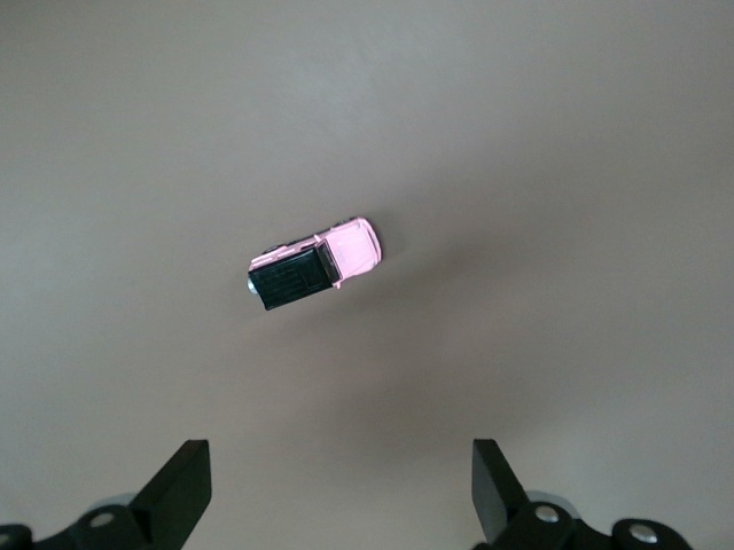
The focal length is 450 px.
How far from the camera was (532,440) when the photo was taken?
0.518 m

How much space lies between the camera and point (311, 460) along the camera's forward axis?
0.538 metres

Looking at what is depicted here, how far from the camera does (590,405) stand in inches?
19.71

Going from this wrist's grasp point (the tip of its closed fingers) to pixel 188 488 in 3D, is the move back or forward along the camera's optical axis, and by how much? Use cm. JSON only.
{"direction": "back", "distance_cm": 3.1}

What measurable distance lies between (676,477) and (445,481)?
27.5 cm

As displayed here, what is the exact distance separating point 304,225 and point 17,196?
293mm

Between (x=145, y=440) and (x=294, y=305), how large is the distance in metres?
0.264

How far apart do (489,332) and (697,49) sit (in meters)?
0.316

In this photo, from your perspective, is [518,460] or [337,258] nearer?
[337,258]

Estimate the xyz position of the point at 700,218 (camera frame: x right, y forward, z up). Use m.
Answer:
(0.322, 0.431, 0.060)

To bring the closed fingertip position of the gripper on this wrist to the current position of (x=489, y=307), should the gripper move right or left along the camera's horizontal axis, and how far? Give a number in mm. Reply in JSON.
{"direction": "right", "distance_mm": 135}

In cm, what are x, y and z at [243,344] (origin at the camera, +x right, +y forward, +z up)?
(-14.1, 49.2, -7.1)

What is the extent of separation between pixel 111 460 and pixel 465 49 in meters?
0.612

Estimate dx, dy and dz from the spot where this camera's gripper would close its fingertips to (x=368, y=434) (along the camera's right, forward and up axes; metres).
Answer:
(0.008, 0.360, -0.121)

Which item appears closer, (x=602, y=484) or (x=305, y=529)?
(x=602, y=484)

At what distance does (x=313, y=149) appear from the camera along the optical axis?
0.424 meters

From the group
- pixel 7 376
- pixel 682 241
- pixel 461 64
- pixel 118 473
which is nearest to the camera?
pixel 461 64

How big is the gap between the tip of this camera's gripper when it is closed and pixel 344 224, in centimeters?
29.1

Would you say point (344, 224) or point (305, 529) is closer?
point (344, 224)

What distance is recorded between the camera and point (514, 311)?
18.44 inches

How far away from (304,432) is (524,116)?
416mm

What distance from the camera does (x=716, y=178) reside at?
0.418m

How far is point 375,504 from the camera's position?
557mm

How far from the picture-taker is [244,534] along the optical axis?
1.904 ft

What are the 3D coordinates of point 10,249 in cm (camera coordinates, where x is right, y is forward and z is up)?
(-38.0, 46.5, 3.3)

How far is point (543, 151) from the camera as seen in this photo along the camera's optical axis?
417 mm

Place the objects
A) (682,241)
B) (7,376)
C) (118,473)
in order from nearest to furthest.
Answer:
(682,241) < (7,376) < (118,473)
